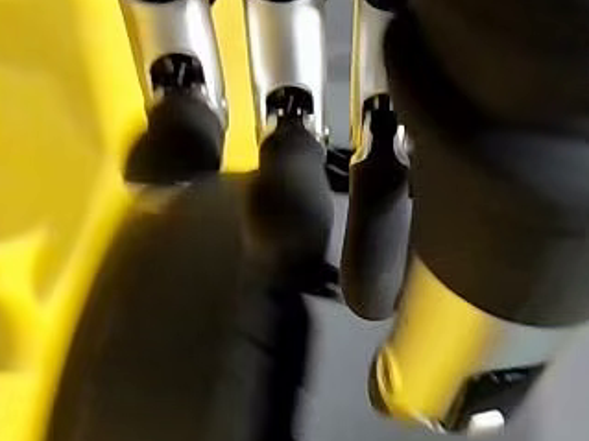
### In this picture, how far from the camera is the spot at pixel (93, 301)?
Approx. 14.1 cm

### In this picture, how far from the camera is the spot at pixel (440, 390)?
Approx. 8.5 cm

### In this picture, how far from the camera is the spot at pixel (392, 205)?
Approx. 12.7 cm

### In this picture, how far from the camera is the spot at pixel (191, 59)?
Approx. 12.9 cm

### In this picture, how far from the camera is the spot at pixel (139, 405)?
Approx. 13.4 cm

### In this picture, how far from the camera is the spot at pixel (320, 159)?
Approx. 13.7 cm

